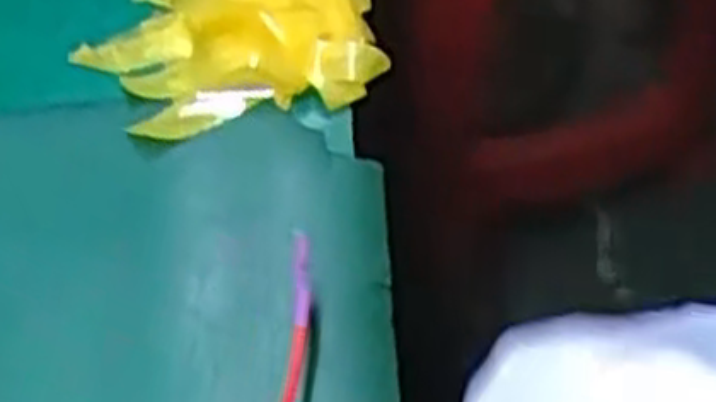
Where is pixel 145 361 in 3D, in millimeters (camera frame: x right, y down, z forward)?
(-64, 48, 400)

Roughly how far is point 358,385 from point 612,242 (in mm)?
881

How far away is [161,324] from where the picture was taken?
0.41m

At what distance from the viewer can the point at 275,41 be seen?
457 mm

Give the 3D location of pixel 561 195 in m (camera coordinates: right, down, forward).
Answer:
(0.187, -0.005, 1.212)

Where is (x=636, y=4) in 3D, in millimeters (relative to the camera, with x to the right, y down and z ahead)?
(276, -194, 1295)

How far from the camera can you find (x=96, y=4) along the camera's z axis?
0.50 metres

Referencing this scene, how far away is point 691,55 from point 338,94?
39.60 inches

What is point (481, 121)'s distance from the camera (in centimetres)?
152.8

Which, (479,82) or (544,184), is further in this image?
(479,82)

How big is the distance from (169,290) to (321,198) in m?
0.06

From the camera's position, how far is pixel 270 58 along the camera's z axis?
17.96 inches

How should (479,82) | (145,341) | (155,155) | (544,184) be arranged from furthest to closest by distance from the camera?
(479,82)
(544,184)
(155,155)
(145,341)

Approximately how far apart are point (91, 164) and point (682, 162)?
0.90m

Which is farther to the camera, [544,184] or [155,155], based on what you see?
[544,184]

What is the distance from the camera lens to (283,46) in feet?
1.50

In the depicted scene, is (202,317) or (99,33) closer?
(202,317)

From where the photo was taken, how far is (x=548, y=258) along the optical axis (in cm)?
123.3

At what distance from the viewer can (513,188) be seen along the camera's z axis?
3.935ft

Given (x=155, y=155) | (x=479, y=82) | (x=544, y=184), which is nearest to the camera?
(x=155, y=155)

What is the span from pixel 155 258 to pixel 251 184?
0.133ft

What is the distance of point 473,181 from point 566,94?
315 mm

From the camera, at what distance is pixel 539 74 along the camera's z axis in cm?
143.4
